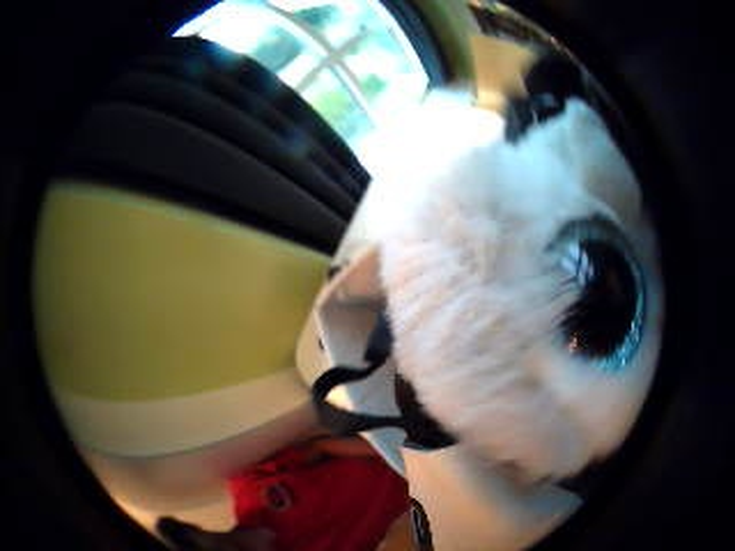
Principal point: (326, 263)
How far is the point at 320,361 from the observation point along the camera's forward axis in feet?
1.319

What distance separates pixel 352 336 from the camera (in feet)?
0.755
